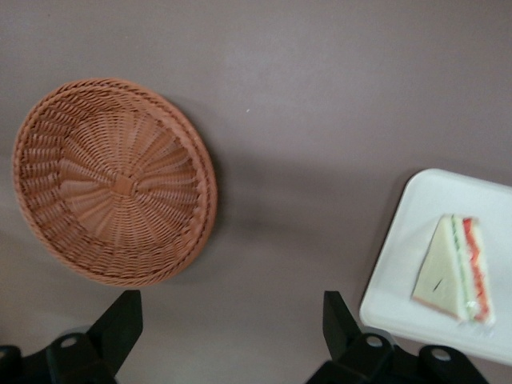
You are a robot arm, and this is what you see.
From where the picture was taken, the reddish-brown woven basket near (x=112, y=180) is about forty-six centimetres away.
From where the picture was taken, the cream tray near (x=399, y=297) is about forty-eight centimetres away.
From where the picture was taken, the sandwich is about forty centimetres away.
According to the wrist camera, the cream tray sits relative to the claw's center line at sixteen centimetres down.
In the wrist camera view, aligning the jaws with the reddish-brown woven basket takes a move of twenty centimetres to the left and three centimetres up.
